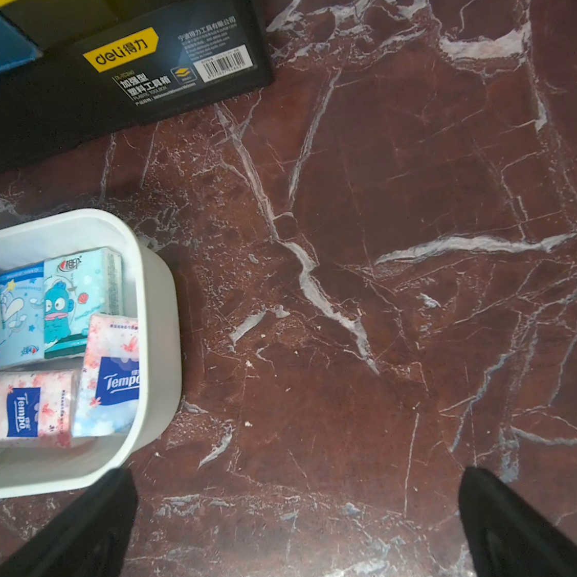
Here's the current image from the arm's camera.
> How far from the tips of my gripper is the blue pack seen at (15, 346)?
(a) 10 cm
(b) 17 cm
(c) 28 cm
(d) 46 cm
c
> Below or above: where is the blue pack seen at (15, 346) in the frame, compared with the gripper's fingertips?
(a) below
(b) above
b
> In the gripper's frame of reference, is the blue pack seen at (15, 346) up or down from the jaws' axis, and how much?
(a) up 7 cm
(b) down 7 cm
b
